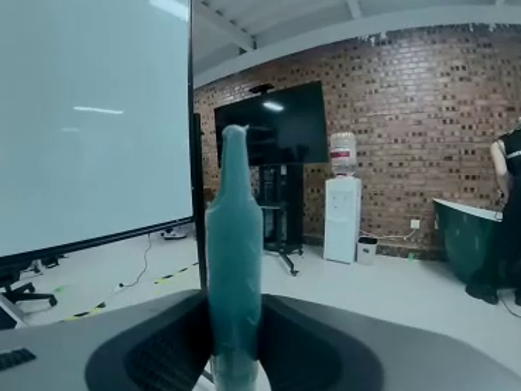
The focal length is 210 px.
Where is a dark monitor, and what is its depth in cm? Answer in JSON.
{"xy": [287, 122], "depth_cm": 174.7}
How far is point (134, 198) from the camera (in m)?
0.476
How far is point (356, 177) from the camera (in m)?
2.038
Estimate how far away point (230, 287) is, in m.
0.085
